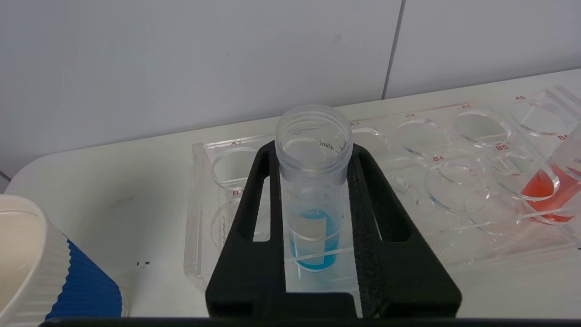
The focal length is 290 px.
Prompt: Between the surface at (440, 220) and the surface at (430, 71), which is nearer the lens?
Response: surface at (440, 220)

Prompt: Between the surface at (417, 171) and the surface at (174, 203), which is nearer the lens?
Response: surface at (417, 171)

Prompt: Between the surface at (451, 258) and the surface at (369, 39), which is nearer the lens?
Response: surface at (451, 258)

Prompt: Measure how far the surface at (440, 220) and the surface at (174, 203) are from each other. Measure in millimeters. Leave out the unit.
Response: 218

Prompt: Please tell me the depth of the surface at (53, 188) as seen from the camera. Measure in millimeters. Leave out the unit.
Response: 264

